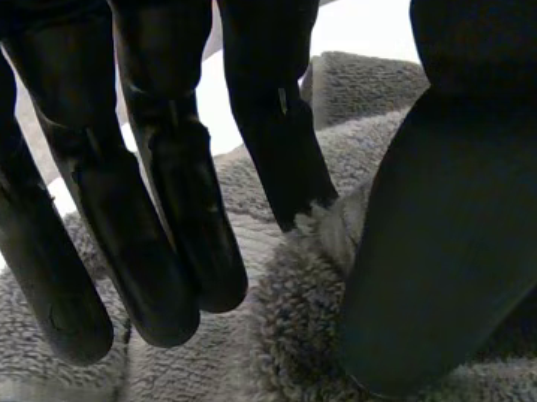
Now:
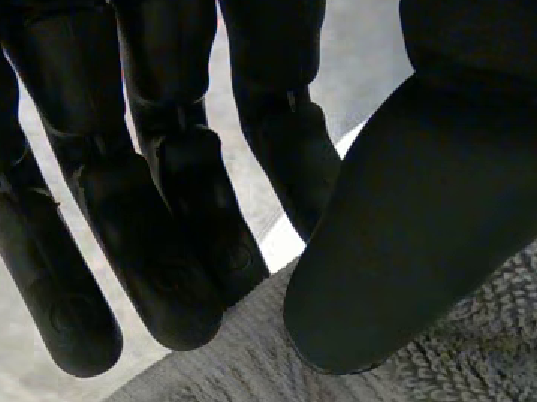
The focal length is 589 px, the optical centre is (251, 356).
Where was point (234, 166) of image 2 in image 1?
hidden
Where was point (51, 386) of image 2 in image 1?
out of view
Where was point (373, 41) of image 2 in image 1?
out of view
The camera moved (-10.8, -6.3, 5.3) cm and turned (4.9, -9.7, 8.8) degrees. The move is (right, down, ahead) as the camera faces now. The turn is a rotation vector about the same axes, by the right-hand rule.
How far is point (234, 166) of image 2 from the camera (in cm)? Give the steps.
Match in image 1: hidden, so can't triangulate
Depth by eye ≈ 82.2 cm
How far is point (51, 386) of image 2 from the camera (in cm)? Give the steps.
Match in image 1: out of view, so can't triangulate
Depth by eye ≈ 64.5 cm
